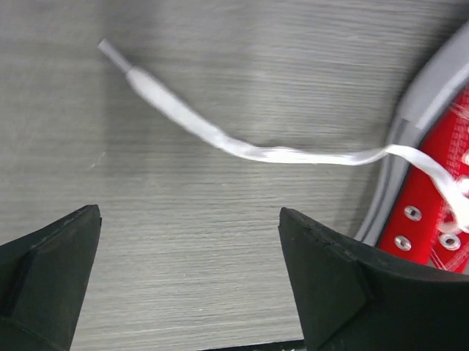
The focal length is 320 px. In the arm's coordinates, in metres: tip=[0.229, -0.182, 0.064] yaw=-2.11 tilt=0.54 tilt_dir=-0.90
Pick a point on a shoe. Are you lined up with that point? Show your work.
Shoe: pixel (428, 200)
Spot straight below the gripper: (170, 176)
Gap right in the picture ≈ 0.149 m
Gap up in the picture ≈ -0.010 m
Picture right, in the arm's axes = (cos(yaw), sin(yaw)) = (cos(-2.11), sin(-2.11)) = (-0.513, -0.858)
Picture up, in the arm's axes = (-sin(yaw), cos(yaw)) = (0.858, -0.513)
Move = gap right × picture right + gap up × picture up = 0.149 × (-0.513, -0.858) + (-0.010) × (0.858, -0.513) = (-0.085, -0.123) m
Goal = tip + move = (0.229, -0.182) + (-0.085, -0.123) = (0.144, -0.305) m
Length of the move = √((-0.085)² + (-0.123)²) = 0.150 m
Lined up (within 0.02 m)? 0.150 ≥ 0.02, so no
